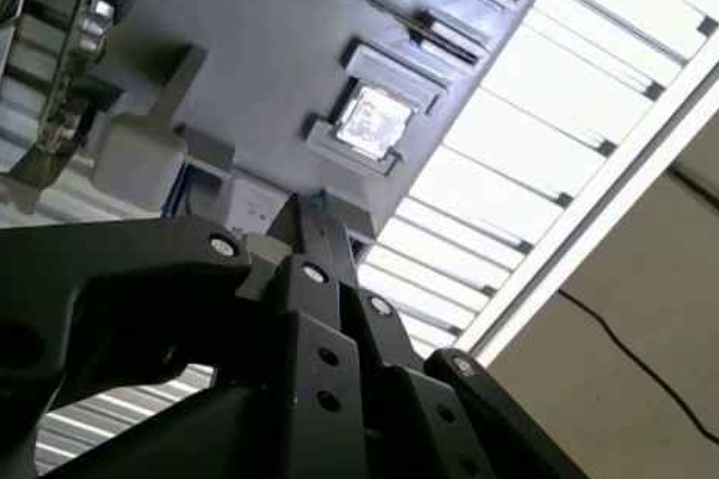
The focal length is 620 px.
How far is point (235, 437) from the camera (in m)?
0.08
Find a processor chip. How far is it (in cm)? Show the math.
Location: (375, 118)
Edges: (346, 109), (400, 136)
Apparent span = √((400 − 346)² + (136 − 109)²) = 60 px
Actual span ≈ 3.5 cm
Distance = focal length × actual span / apparent span = 620 × 3.5 / 60 = 36.2 cm
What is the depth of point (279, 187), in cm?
37.7
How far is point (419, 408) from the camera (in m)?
0.09
